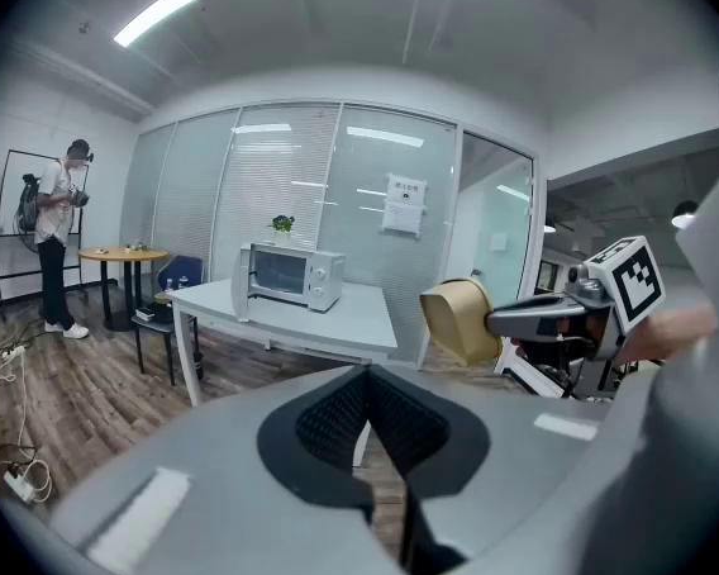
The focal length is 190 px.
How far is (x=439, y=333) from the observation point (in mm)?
259

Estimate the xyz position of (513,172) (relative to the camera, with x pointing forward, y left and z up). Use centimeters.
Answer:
(148.8, -165.3, 121.9)

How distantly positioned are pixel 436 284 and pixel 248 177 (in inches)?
78.22

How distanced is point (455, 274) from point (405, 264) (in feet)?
1.941

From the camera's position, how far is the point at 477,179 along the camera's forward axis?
5.080 ft

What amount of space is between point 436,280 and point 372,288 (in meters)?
0.574

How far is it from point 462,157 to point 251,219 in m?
2.114

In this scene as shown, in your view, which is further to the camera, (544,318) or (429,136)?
(429,136)

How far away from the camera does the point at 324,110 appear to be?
4.427ft

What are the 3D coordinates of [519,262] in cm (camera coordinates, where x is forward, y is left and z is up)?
(165.7, -171.4, 24.2)

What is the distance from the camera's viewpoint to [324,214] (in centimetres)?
153.3

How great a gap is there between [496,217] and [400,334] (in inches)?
61.56

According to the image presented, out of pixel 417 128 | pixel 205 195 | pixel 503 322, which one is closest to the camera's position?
pixel 503 322

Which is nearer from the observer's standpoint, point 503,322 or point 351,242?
point 503,322

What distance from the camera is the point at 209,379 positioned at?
118.5cm

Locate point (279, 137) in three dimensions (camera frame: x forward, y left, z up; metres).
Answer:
(1.414, 0.770, 1.380)

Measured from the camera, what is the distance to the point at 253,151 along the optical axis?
144.2 centimetres

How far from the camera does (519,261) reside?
1.656 meters

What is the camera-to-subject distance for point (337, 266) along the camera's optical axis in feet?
2.925

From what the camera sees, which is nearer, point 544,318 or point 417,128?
point 544,318

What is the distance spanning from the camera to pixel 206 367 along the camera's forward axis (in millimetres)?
1289

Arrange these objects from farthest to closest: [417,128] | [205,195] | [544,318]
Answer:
[205,195] > [417,128] > [544,318]

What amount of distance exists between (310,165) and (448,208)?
126.5 centimetres
